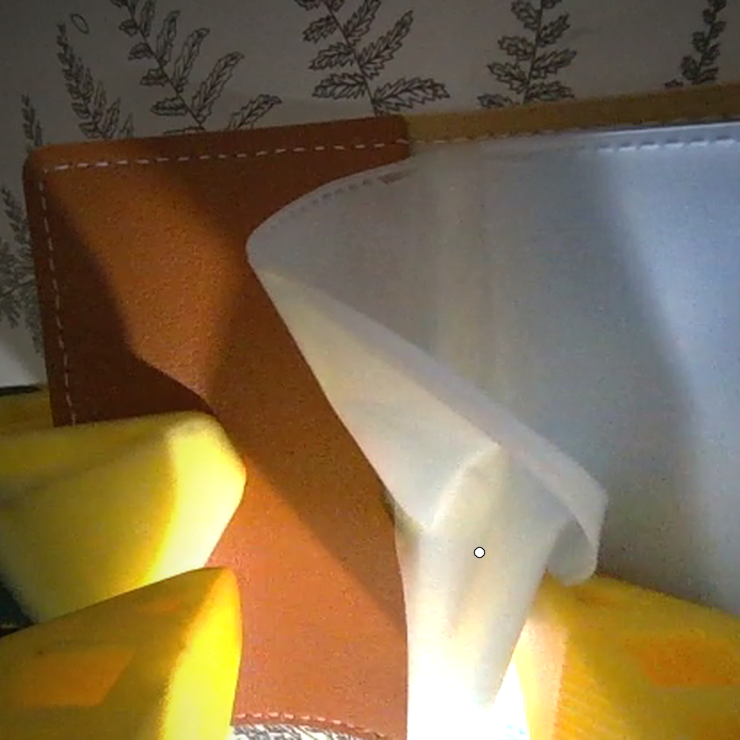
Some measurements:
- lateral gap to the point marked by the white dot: right by 1.3 centimetres
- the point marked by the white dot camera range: 9.1 centimetres
